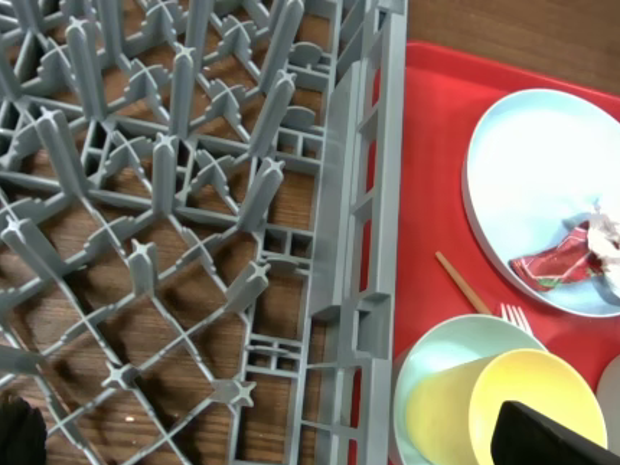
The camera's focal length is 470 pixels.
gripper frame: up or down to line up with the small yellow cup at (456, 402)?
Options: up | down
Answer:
down
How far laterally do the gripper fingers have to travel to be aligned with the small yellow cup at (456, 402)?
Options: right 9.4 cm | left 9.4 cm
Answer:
right 9.4 cm
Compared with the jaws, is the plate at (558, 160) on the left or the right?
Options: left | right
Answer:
right
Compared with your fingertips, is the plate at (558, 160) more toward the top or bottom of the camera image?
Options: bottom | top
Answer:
top
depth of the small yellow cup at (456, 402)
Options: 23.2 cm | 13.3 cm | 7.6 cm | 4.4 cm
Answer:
23.2 cm
